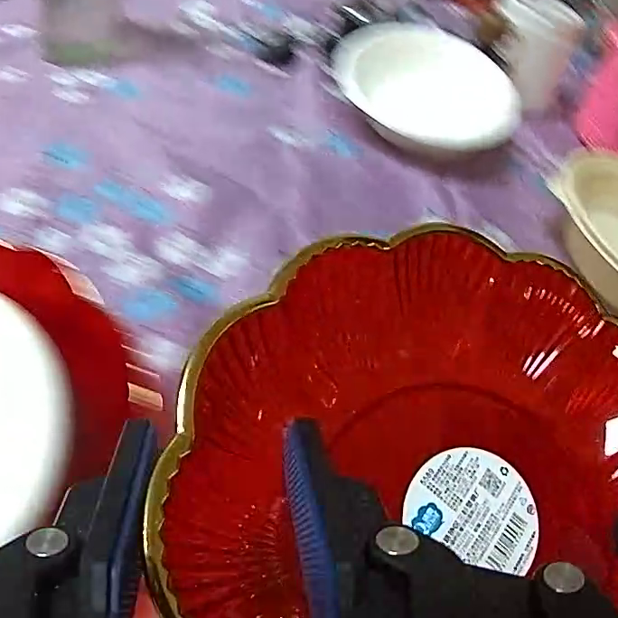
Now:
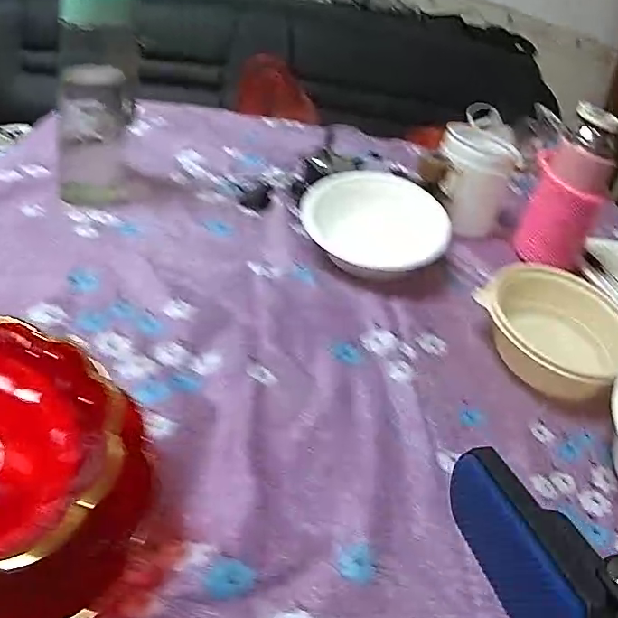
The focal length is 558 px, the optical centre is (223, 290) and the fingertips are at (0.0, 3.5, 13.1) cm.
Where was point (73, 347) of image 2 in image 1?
[41, 254]
